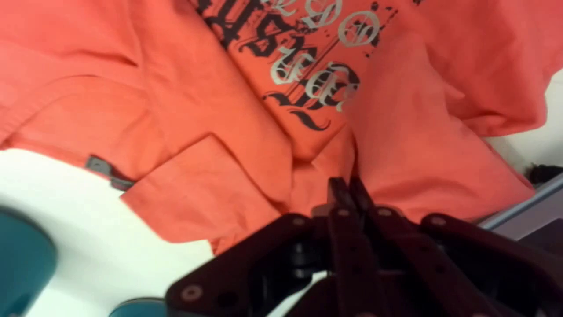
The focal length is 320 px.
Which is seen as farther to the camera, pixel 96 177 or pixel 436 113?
pixel 96 177

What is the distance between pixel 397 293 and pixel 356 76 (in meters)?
0.17

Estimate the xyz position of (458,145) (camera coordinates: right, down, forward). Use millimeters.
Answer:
(113, -9, 209)

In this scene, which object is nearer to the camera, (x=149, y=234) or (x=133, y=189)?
(x=133, y=189)

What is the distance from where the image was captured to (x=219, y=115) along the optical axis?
0.23 meters

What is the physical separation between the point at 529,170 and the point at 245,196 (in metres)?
0.23

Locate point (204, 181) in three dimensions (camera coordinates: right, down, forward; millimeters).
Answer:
(-64, 18, 262)

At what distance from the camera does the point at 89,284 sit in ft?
1.18

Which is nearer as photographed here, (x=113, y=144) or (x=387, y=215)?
(x=387, y=215)

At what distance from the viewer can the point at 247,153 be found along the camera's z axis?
247mm

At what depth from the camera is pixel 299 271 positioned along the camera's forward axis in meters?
0.12

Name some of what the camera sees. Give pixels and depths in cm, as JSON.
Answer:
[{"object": "shirt", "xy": [189, 88], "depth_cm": 22.0}]

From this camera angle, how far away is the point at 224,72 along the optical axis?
217mm

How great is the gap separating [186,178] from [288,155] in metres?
0.09

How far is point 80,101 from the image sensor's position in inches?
9.42

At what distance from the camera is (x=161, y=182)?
269mm

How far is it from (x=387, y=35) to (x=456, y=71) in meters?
0.05

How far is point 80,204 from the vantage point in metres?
0.30
